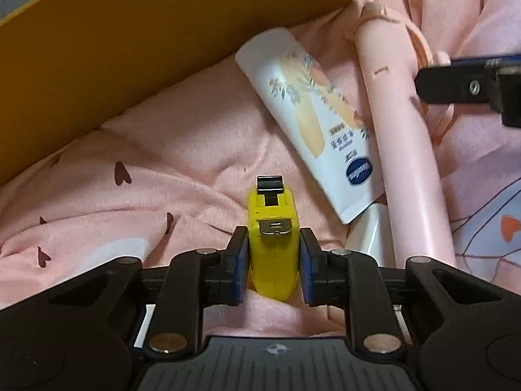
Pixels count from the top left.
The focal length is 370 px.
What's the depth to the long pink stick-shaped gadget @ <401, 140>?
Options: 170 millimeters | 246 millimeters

170 millimeters

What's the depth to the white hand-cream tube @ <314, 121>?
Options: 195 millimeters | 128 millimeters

195 millimeters

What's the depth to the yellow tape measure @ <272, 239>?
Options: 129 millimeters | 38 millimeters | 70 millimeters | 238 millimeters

129 millimeters

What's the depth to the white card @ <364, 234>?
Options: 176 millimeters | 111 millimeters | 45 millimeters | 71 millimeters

176 millimeters

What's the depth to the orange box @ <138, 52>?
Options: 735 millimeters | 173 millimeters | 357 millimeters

173 millimeters

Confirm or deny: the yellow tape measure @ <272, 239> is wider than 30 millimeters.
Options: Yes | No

No

